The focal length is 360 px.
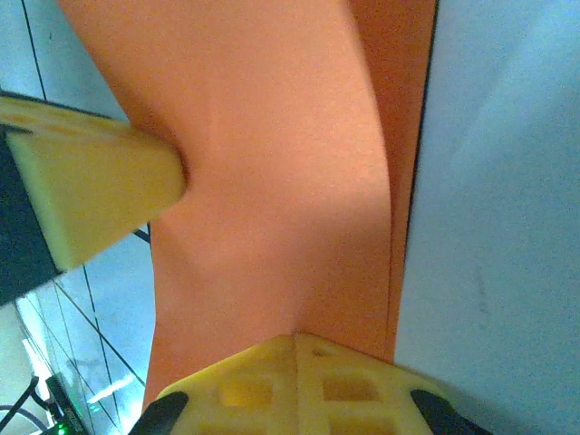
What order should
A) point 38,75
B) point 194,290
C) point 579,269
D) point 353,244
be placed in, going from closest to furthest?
point 579,269 → point 353,244 → point 194,290 → point 38,75

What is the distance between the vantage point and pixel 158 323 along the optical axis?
139mm

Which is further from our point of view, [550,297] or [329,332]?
[329,332]

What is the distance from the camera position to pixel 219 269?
100 millimetres

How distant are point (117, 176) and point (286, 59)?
0.049 meters

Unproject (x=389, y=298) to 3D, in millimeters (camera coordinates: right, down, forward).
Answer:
(18, 14, 63)

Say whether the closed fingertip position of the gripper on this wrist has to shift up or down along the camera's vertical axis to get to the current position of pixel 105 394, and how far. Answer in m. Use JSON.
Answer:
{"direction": "down", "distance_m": 0.099}

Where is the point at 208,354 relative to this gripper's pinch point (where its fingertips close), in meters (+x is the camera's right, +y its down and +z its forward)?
(-0.029, 0.010, 0.025)

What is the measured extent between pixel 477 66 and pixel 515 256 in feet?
0.082

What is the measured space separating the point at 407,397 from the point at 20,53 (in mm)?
210

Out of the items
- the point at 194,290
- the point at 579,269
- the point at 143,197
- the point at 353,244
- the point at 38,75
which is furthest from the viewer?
the point at 38,75

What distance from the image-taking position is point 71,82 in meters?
0.133

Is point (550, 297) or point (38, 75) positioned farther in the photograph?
point (38, 75)

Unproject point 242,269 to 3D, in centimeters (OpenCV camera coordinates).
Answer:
(-1.2, 1.2, 9.2)

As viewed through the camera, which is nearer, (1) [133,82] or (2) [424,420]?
(2) [424,420]

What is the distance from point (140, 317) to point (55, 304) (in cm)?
20.0

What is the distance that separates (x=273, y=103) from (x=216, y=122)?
0.74 inches

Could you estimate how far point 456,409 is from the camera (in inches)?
2.40

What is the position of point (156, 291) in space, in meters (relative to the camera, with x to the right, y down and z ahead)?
(-0.049, 0.026, 0.132)

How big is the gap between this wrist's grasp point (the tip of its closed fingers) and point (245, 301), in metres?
0.019

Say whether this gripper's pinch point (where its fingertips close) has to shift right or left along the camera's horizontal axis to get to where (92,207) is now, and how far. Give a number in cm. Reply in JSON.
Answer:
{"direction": "left", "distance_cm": 4.7}

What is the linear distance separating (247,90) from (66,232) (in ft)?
0.162

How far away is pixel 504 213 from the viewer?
0.047 m

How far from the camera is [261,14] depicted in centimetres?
6.2

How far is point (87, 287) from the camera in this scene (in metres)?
0.211

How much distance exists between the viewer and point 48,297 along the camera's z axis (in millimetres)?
320

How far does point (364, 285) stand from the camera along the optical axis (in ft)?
0.216
